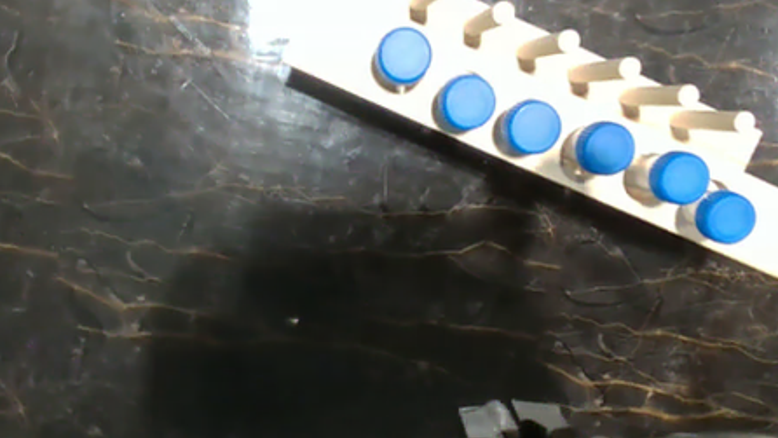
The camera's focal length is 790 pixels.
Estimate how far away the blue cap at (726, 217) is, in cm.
29.6
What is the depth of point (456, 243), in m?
0.422
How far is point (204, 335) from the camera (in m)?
0.422
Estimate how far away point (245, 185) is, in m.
0.407
